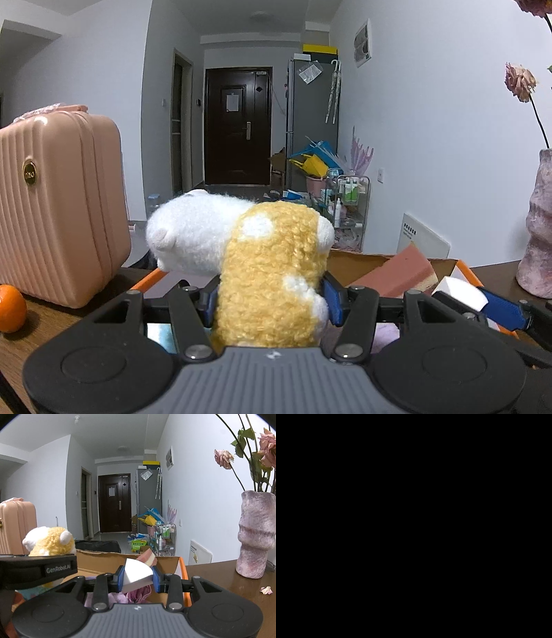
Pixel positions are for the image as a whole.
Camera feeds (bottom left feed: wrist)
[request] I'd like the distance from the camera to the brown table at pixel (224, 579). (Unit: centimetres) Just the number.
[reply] 27.9
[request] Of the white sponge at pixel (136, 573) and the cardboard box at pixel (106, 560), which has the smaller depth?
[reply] white sponge
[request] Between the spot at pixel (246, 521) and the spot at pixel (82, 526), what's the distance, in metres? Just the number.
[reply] 3.442
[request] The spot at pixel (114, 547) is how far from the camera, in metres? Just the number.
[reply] 1.032
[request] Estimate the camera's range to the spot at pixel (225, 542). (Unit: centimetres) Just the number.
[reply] 69.2
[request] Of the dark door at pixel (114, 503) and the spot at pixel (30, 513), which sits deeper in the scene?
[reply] dark door at pixel (114, 503)
